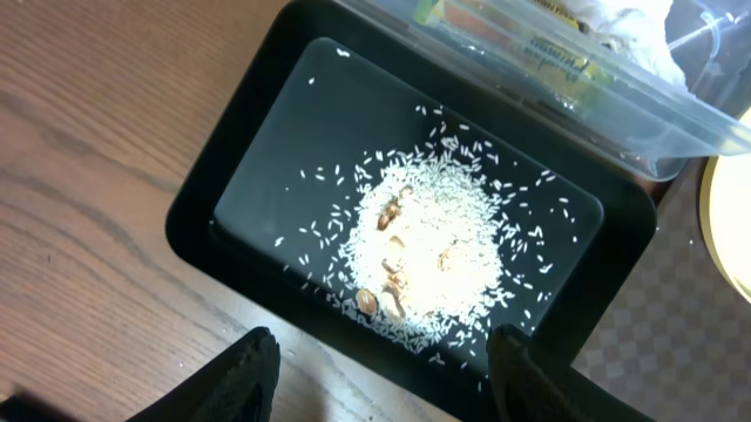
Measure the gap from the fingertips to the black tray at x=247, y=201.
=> 208mm
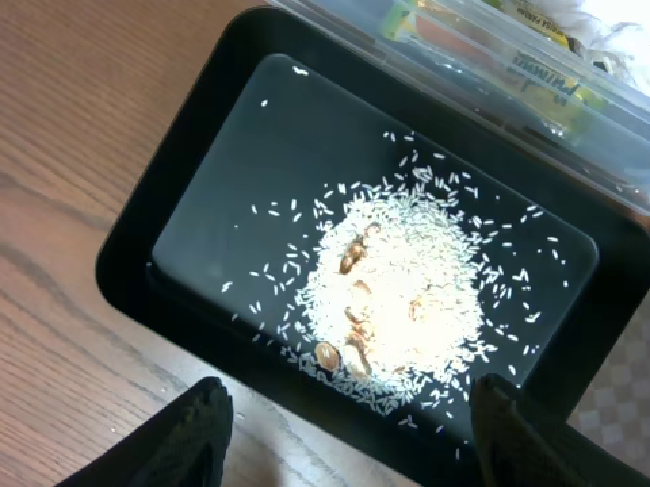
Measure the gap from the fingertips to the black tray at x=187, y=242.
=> 210mm
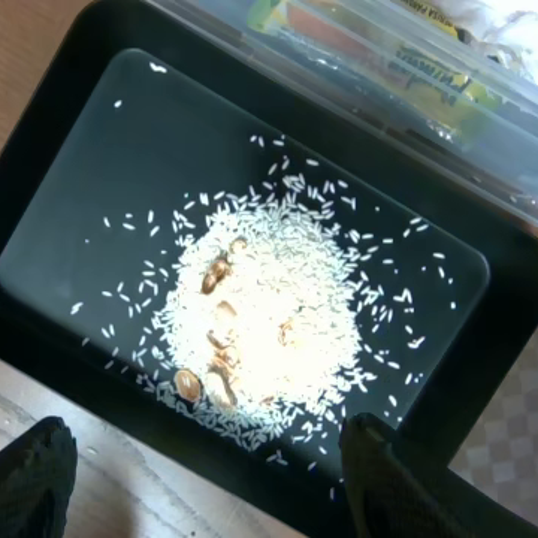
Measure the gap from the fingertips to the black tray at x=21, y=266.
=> 211mm
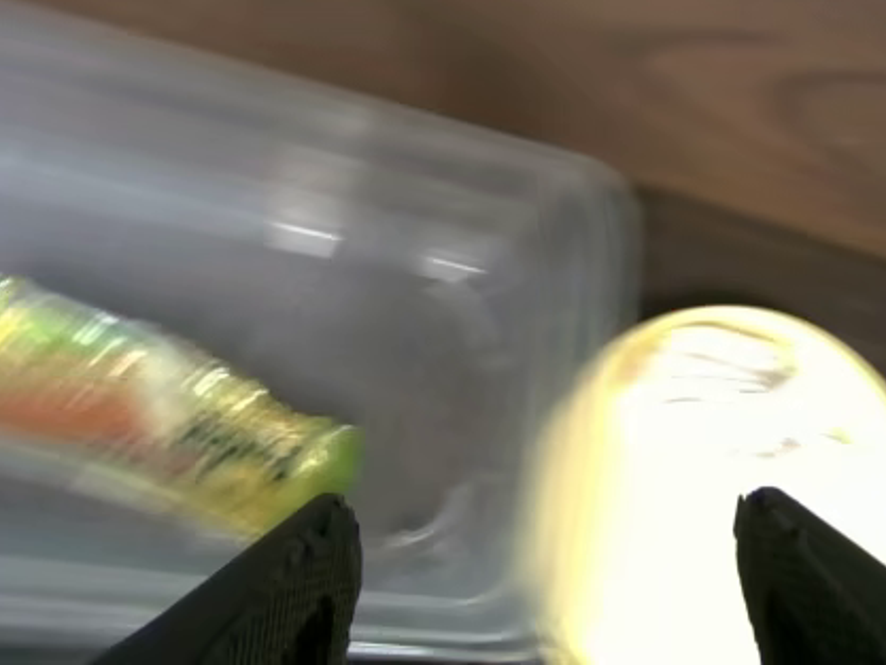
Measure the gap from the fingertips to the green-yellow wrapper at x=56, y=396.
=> 203mm
